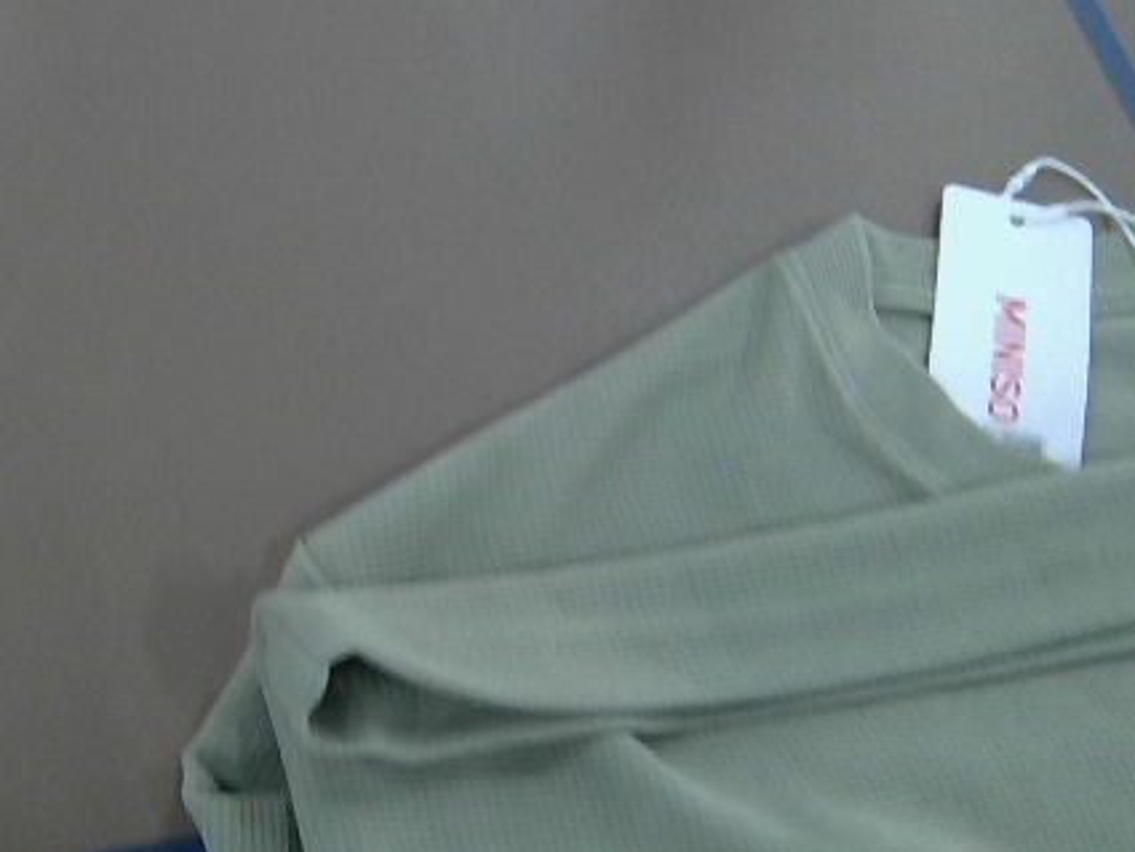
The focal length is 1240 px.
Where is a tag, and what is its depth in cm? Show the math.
Location: (1013, 284)
Endpoints: (932, 319), (1087, 332)
Size in pixels = √((1087 - 932)² + (332 - 319)²) = 156 px
Real size ≈ 4.0 cm
Distance from the camera = focal length × real size / size in pixels = 1240 × 4.0 / 156 = 31.8 cm
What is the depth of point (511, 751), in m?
0.256
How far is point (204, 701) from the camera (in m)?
0.257
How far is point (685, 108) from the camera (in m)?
0.332
